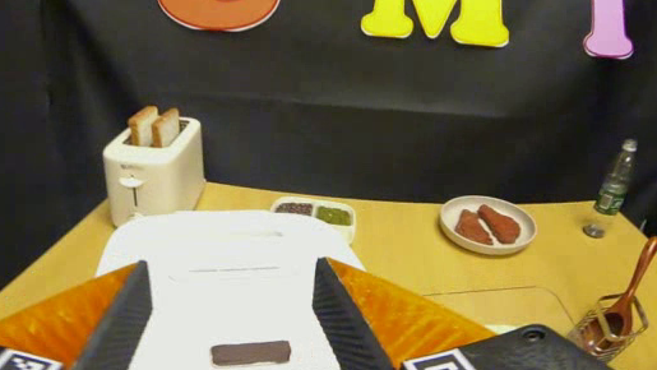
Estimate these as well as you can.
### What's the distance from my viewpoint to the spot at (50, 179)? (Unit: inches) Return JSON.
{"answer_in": 32.0}

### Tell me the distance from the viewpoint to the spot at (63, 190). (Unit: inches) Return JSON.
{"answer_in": 33.9}

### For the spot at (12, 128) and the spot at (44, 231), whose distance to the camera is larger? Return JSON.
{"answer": "spot at (44, 231)"}

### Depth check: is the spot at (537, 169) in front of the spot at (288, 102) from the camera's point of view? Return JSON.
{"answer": false}

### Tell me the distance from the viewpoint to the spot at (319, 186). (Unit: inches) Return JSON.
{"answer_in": 35.4}

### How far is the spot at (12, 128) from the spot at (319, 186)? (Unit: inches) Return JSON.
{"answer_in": 27.2}

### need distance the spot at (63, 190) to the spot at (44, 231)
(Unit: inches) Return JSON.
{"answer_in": 5.2}

